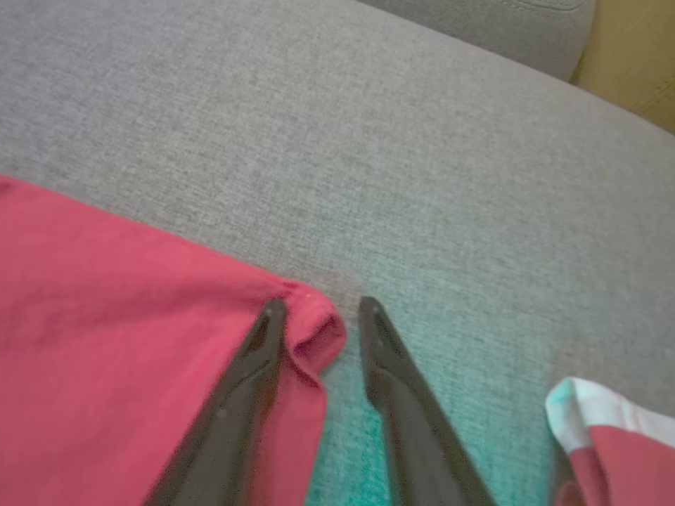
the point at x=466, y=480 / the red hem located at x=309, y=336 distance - 5 cm.
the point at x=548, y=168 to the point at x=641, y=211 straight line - 5 cm.
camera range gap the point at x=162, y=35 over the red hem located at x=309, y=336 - 4 cm.
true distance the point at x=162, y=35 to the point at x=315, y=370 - 13 cm.
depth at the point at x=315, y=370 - 9 cm.
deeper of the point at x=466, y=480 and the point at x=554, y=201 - The point at x=554, y=201.
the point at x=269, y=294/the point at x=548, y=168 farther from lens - The point at x=548, y=168.
